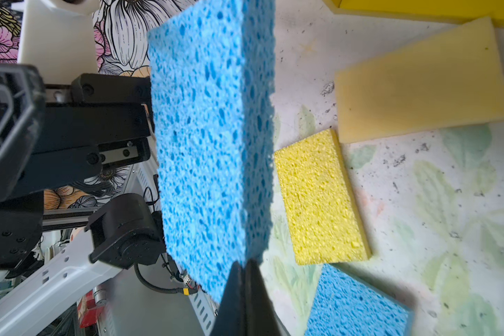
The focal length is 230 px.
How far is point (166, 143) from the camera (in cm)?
11.9
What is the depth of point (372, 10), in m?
0.233
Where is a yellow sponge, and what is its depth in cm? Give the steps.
Location: (326, 229)
Opposite edges: (286, 212), (352, 193)
Span in the image = √((352 - 286)² + (212 - 193)²) = 69 px
Real span ≈ 7.6 cm
Depth = focal length × real span / span in the image = 230 × 7.6 / 69 = 25.3 cm
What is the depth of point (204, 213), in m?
0.098
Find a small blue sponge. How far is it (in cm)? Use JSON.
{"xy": [352, 309], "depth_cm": 20.8}
